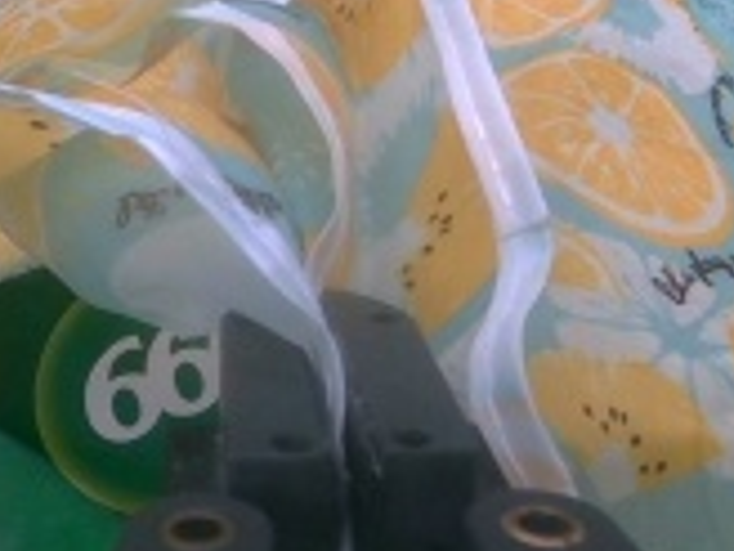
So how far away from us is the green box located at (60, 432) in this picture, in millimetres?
157
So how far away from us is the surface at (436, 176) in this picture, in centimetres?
14.8
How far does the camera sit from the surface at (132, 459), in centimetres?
15.3
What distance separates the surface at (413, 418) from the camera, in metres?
0.084
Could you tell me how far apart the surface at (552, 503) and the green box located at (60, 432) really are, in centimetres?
10.5
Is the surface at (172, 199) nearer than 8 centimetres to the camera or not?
no
